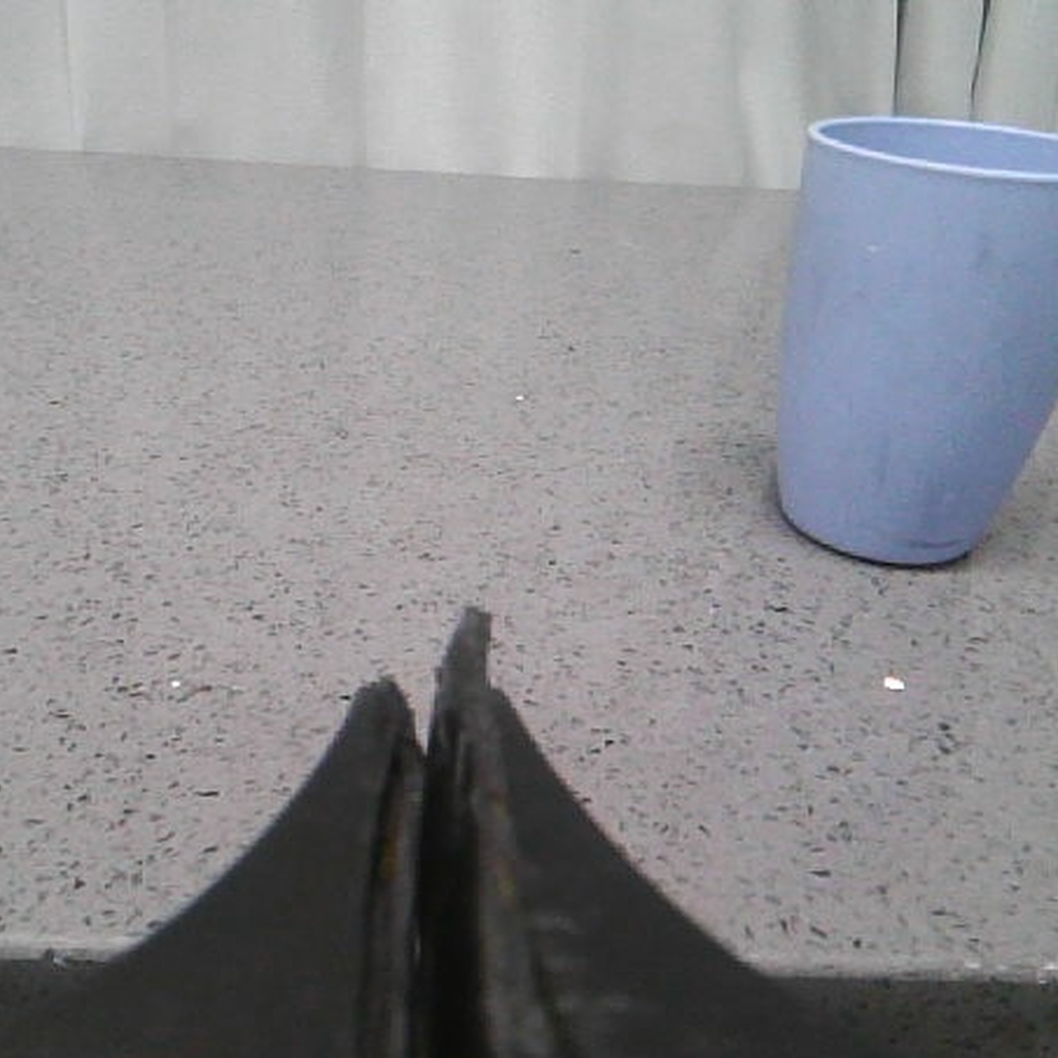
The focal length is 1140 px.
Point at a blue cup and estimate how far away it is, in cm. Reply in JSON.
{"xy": [944, 339], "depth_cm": 27.0}
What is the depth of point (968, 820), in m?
0.22
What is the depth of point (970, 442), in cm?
28.5
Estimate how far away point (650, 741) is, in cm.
23.8
